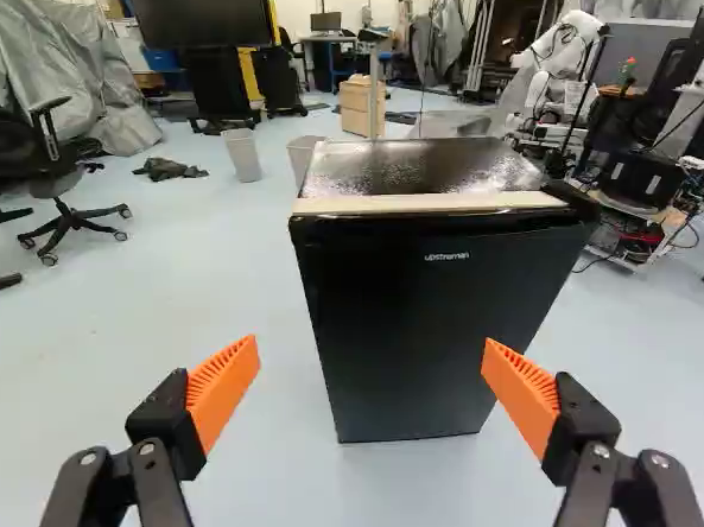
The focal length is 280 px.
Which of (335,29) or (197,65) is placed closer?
(197,65)

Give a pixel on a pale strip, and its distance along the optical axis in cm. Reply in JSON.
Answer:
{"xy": [427, 203], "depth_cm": 44.6}

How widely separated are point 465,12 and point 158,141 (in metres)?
7.60

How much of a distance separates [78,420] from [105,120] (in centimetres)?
371.0

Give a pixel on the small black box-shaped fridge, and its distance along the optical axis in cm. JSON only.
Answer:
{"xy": [422, 306], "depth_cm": 50.6}

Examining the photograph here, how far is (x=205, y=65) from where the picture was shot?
3.86 meters

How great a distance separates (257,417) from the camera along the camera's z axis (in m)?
0.99

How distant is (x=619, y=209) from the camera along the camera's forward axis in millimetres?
1289

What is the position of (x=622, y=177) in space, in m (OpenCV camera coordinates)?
(1.307, -0.418, 1.277)

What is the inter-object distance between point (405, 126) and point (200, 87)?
2.82 metres

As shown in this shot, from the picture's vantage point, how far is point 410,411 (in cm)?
75.3

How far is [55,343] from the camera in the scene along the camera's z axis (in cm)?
130.7

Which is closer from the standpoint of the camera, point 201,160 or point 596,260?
point 596,260

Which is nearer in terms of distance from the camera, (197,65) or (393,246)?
(393,246)

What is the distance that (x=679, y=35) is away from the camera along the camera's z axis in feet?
6.65

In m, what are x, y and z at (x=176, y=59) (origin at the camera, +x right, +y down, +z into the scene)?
(-2.636, -3.065, 4.610)

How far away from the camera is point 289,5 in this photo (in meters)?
6.04

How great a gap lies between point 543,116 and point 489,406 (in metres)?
2.35

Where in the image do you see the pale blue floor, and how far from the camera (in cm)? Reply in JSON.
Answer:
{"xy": [362, 507], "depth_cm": 75.3}

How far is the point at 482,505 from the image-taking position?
726 mm
